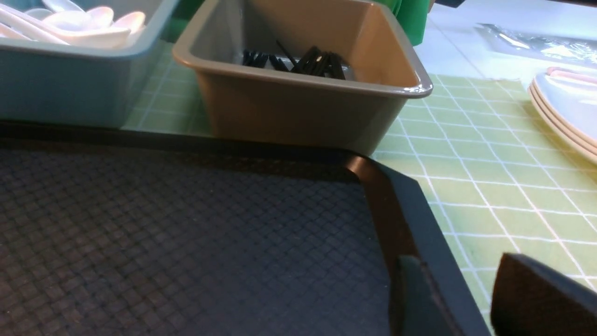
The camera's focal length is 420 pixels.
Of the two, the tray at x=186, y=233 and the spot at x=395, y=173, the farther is the spot at x=395, y=173.
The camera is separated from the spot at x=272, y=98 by 370 mm.
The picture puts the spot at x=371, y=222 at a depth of 347 mm.
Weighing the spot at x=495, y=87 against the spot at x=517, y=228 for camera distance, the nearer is the spot at x=517, y=228.
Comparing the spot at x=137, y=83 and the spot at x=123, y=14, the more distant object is the spot at x=123, y=14.
